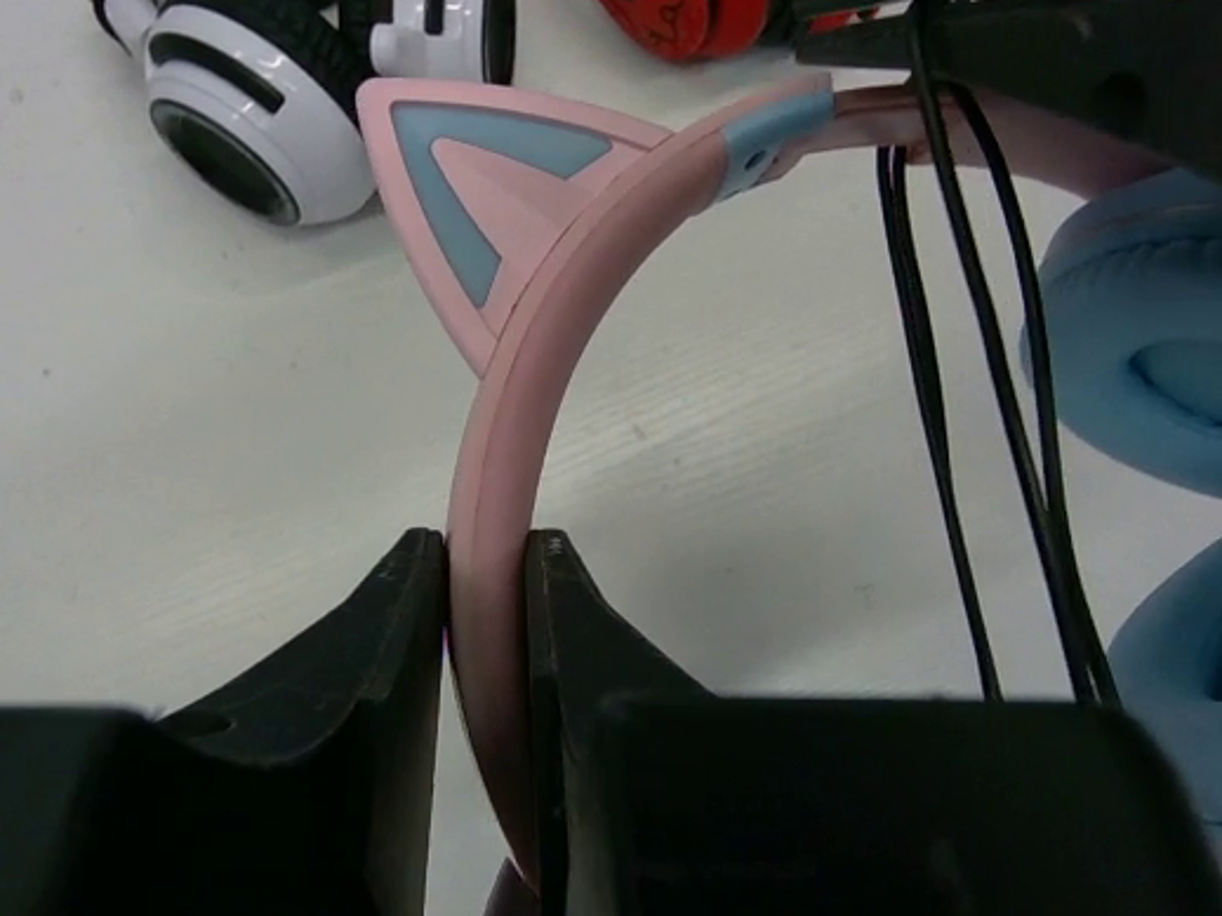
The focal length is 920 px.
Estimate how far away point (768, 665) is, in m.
0.359
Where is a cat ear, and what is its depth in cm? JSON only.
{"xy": [486, 170], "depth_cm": 15.0}
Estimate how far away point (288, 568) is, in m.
0.360
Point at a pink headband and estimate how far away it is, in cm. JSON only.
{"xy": [566, 234], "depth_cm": 14.6}
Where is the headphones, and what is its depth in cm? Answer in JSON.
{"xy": [250, 76], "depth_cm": 30.7}
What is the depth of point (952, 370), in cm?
39.0
